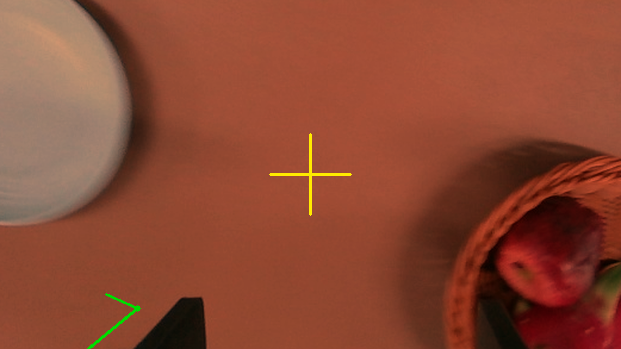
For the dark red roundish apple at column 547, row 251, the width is 3 inches.
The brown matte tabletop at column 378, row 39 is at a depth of 15 inches.
